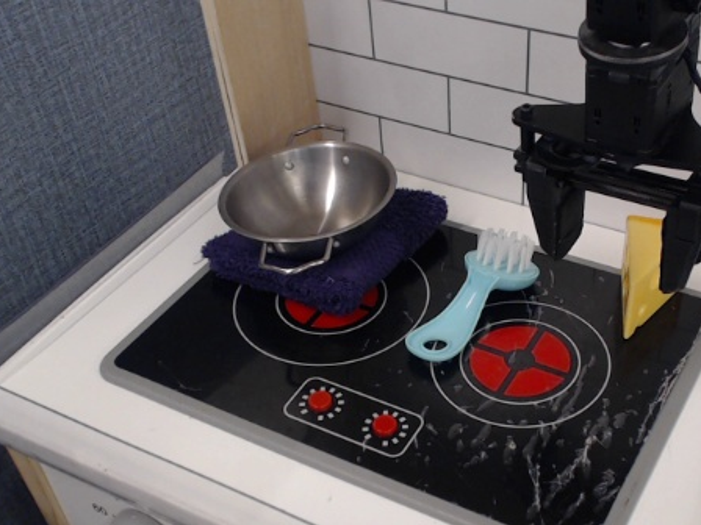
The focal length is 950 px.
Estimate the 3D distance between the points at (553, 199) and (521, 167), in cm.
2.3
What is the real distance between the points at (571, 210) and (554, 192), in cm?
2.6
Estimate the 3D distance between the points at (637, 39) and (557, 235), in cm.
10.4
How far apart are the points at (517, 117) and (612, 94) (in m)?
0.052
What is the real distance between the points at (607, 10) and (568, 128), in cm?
6.1
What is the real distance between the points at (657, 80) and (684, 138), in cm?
3.7
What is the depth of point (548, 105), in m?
0.403
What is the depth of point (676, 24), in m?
0.345
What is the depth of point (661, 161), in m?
0.370
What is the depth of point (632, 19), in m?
0.334
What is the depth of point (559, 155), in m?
0.405
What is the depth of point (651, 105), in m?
0.355
